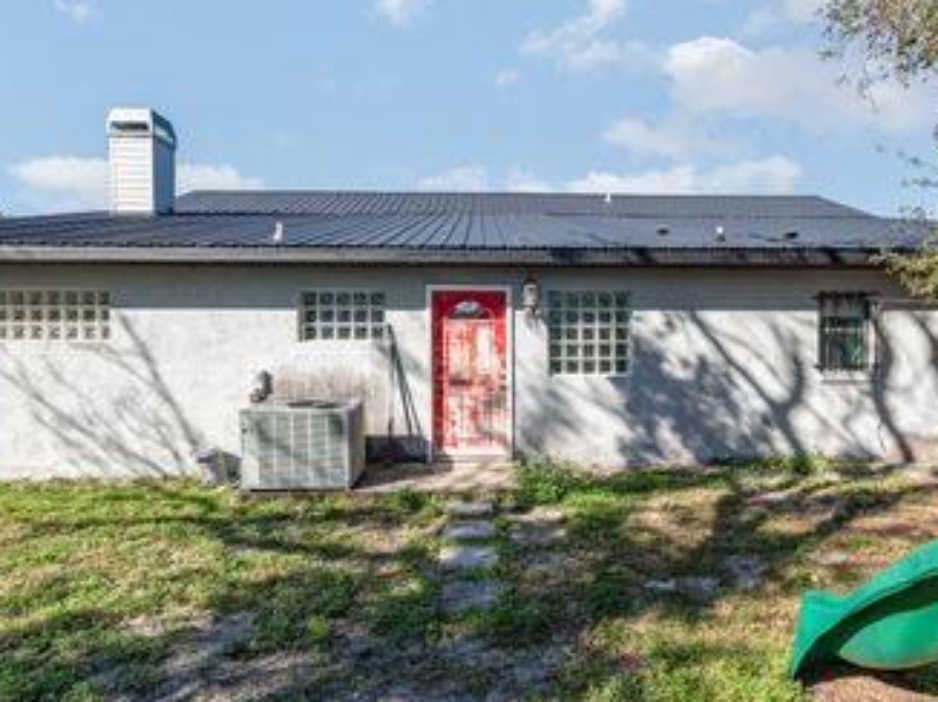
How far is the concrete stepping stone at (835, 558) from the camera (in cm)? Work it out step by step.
Opposite edges: (811, 558), (854, 556)
Actual size ~ 32.0 cm
Size in the image = sqrt((854 - 811)**2 + (558 - 556)**2) = 43 px
Focal length ~ 640 px
Distance = focal length * actual size / size in the image = 640 * 32.0 / 43 = 476.3 cm
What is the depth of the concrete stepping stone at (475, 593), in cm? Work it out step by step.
Opposite edges: (441, 596), (501, 592)
Actual size ~ 39.1 cm
Size in the image = sqrt((501 - 441)**2 + (596 - 592)**2) = 60 px
Distance = focal length * actual size / size in the image = 640 * 39.1 / 60 = 417.1 cm
